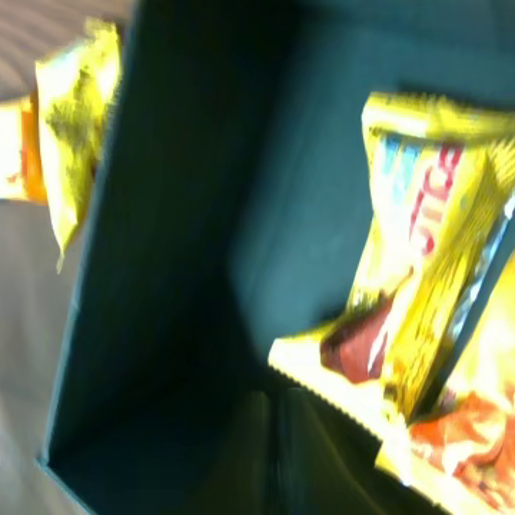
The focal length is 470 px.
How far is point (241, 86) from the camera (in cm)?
16.2
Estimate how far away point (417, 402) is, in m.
0.146
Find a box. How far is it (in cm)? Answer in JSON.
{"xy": [231, 216], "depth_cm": 19.2}
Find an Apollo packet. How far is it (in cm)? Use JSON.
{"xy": [449, 150], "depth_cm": 13.0}
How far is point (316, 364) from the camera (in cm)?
16.2
